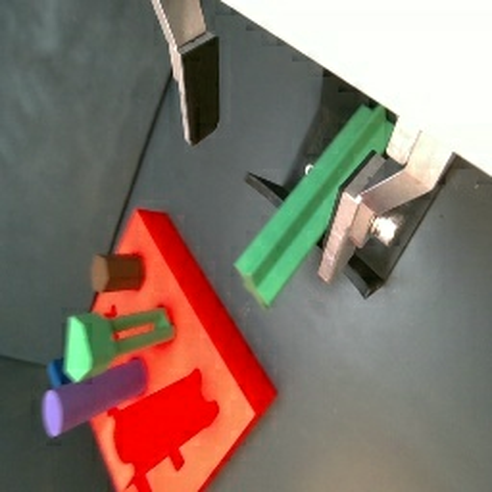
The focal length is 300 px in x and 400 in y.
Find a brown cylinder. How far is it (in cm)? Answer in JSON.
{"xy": [108, 271], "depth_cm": 32.1}
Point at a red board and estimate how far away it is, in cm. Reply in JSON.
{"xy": [208, 389], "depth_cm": 30.7}
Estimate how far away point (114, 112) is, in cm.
40.4
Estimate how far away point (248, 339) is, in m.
0.34
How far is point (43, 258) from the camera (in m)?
0.46
